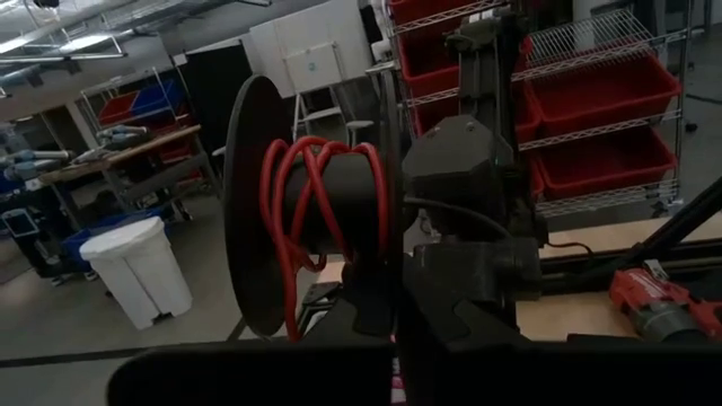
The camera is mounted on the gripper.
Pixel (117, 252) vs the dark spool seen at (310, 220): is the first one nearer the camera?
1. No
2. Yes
1. No

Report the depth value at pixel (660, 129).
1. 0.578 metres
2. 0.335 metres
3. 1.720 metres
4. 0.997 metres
3. 1.720 metres

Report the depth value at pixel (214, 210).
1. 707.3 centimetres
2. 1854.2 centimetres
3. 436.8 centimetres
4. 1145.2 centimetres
3. 436.8 centimetres

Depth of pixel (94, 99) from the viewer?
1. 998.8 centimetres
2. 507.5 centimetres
2. 507.5 centimetres

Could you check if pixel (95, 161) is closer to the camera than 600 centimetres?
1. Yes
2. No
1. Yes

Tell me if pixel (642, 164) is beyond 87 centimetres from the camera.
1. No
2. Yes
2. Yes

